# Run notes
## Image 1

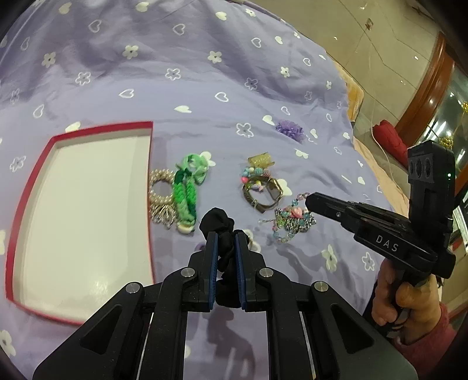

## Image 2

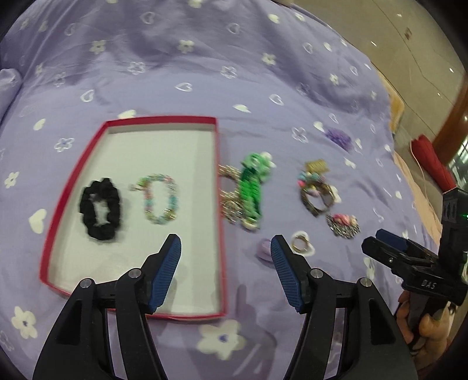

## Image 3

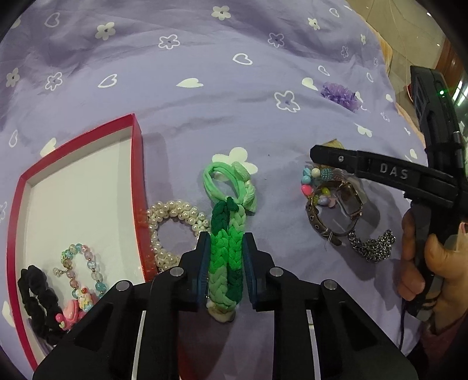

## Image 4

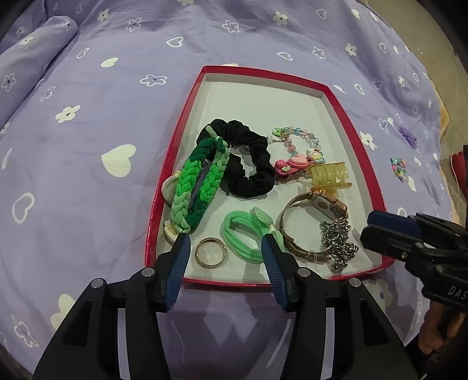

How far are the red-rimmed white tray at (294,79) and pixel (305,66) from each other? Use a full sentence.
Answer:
In the real scene, the red-rimmed white tray at (294,79) and pixel (305,66) are separated by 0.130 metres, point to point.
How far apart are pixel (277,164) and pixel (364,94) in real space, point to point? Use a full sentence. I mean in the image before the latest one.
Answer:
In the real scene, pixel (277,164) and pixel (364,94) are separated by 0.509 metres, point to point.
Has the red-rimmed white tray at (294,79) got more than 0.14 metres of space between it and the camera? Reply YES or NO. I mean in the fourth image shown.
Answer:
YES.
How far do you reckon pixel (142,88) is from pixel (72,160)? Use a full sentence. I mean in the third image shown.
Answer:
A straight line from pixel (142,88) to pixel (72,160) would be 0.136 metres long.
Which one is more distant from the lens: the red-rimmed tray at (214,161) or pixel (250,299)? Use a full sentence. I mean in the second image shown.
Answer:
Of the red-rimmed tray at (214,161) and pixel (250,299), the one sitting further away is the red-rimmed tray at (214,161).
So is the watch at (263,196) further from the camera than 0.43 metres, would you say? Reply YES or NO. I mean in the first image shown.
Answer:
NO.
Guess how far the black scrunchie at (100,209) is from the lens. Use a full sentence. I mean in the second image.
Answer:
The photo places the black scrunchie at (100,209) at a depth of 0.187 metres.
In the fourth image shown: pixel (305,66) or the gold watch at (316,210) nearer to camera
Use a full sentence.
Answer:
Of the two, pixel (305,66) and the gold watch at (316,210), the one nearest the camera is the gold watch at (316,210).
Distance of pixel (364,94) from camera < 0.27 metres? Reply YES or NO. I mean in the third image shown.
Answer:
NO.
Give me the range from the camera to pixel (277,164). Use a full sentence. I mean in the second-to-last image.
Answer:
The distance between the lens and pixel (277,164) is 0.173 metres.
